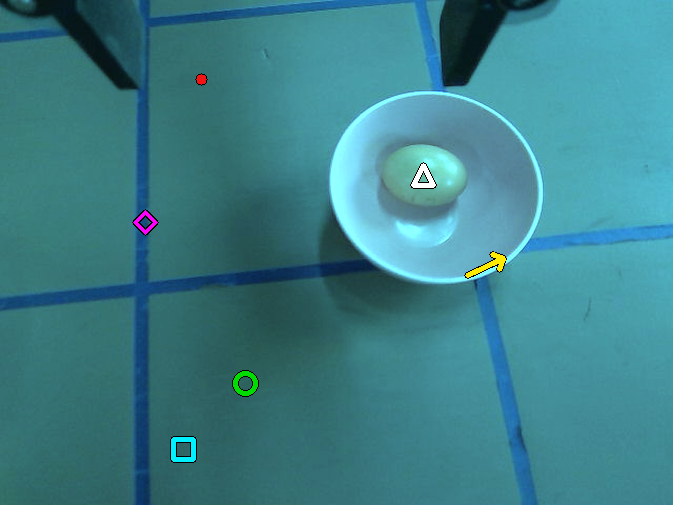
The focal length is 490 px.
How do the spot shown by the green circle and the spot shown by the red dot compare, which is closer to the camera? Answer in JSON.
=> {"answer": "spot shown by the green circle"}
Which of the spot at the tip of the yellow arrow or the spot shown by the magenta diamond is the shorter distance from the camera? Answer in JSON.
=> {"answer": "spot at the tip of the yellow arrow"}
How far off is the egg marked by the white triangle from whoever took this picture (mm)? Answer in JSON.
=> {"answer_mm": 346}
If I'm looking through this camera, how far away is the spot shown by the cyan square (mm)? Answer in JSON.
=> {"answer_mm": 320}
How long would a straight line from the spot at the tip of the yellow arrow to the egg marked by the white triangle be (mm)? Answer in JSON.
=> {"answer_mm": 84}
